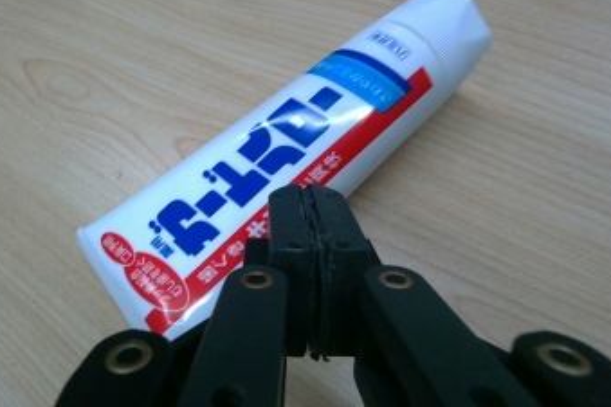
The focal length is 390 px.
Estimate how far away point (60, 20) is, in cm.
20.4
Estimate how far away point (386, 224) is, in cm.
13.7
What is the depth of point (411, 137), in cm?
15.3
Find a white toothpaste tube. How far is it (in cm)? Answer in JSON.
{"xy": [316, 137], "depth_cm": 12.0}
